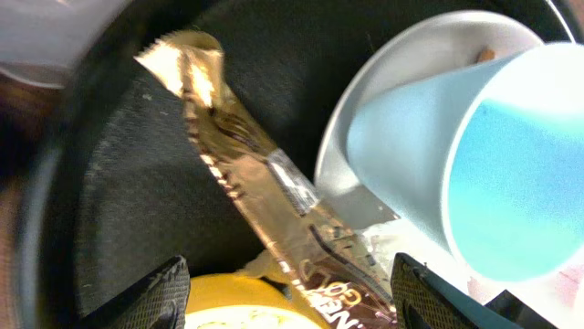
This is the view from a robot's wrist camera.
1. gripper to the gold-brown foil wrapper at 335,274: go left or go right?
right
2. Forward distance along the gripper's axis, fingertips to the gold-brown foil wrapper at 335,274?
17 millimeters
